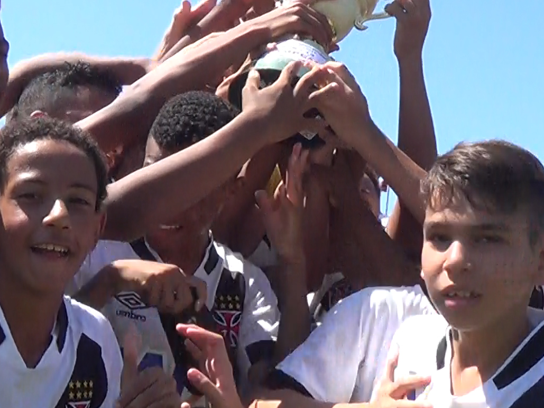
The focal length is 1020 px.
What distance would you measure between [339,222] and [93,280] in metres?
0.70

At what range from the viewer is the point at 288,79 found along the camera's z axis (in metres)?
2.44

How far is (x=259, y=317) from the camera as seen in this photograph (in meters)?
2.58

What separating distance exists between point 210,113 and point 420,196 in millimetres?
582

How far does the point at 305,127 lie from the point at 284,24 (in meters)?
0.32

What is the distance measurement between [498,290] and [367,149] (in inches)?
24.2

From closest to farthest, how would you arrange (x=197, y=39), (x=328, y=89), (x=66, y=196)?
(x=66, y=196) < (x=328, y=89) < (x=197, y=39)

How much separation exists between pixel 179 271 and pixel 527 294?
0.74 metres

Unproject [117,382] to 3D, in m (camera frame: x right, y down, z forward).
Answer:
(-0.33, 0.39, 2.21)

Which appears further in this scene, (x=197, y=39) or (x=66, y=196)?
(x=197, y=39)

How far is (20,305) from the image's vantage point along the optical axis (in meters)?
2.08

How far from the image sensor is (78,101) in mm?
2983

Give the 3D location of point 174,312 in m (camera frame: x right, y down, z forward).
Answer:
(-0.21, 0.24, 2.25)

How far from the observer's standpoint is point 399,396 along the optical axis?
6.91 ft

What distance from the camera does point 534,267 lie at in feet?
6.69

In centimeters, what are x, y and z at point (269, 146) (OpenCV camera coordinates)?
(-1, -16, 278)

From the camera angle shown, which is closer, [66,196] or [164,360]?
[66,196]

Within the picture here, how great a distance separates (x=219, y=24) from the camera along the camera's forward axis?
332 centimetres

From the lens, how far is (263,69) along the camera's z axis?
2598 millimetres

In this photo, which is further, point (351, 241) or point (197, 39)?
point (197, 39)

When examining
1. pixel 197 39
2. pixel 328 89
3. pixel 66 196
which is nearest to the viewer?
pixel 66 196

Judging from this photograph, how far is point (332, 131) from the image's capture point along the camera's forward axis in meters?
2.64

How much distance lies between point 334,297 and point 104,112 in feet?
2.60
